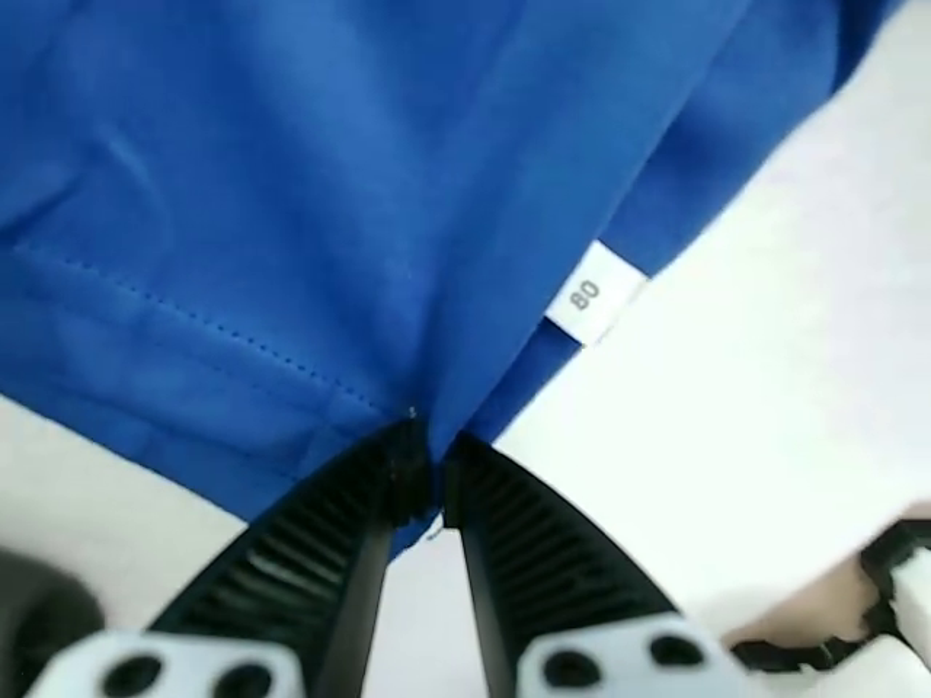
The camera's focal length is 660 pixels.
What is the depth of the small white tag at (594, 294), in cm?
12.3
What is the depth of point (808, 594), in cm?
18.1
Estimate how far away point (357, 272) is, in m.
0.118
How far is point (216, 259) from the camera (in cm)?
11.6
